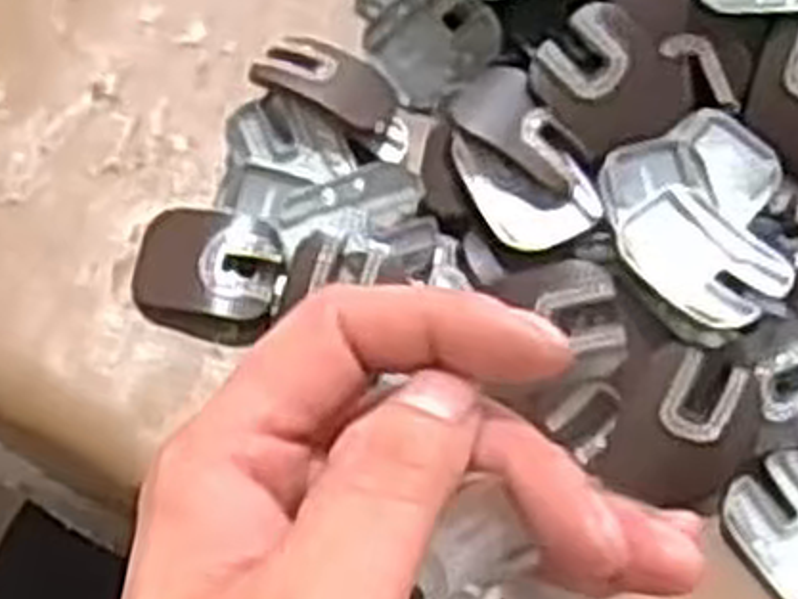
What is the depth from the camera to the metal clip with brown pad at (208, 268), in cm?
39.3
